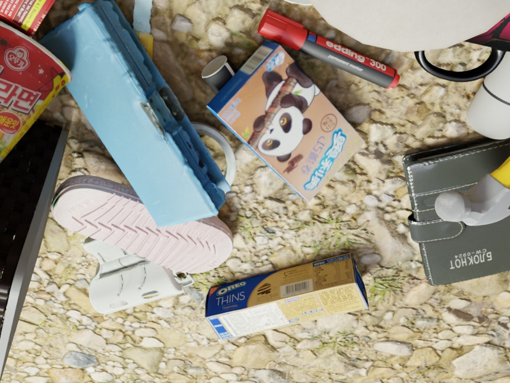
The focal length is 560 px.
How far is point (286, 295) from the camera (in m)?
0.72
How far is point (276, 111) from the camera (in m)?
0.54
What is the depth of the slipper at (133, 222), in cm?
66.4
